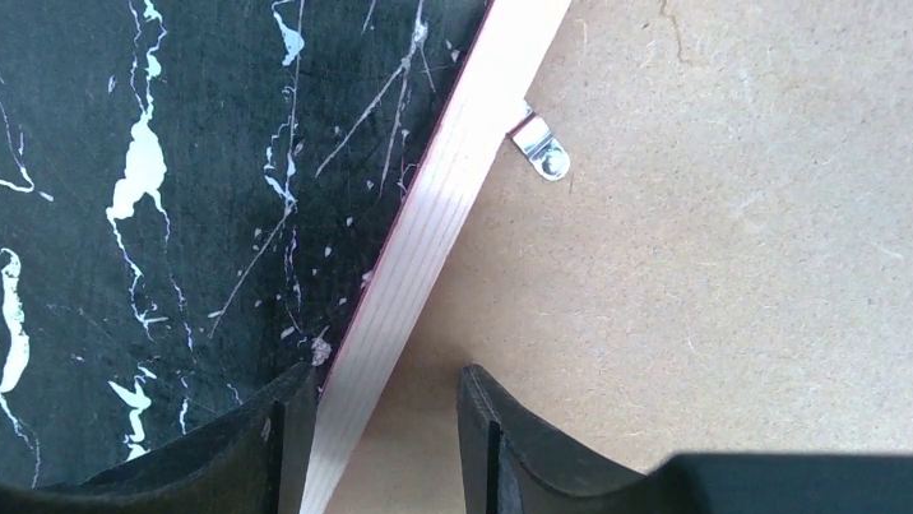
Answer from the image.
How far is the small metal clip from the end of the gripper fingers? ~7.1 cm
